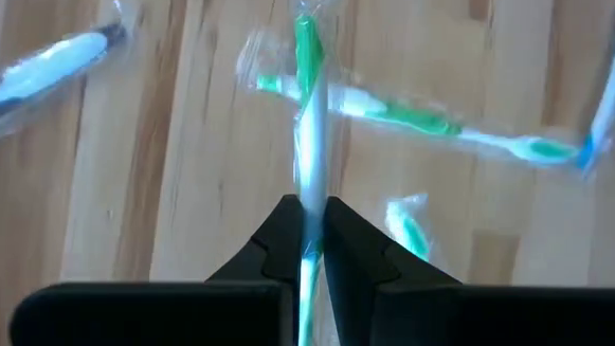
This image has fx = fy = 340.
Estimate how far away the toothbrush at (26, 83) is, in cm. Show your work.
Actual size ≈ 2.4 cm
Opposite edges: (16, 63), (37, 104)
Size in pixels = √((37 - 16)² + (104 - 63)²) = 46 px
Distance = focal length · actual size / size in pixels = 340 · 2.4 / 46 = 17.7 cm
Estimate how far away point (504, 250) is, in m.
0.210
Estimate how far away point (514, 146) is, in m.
0.212
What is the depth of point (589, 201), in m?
0.220
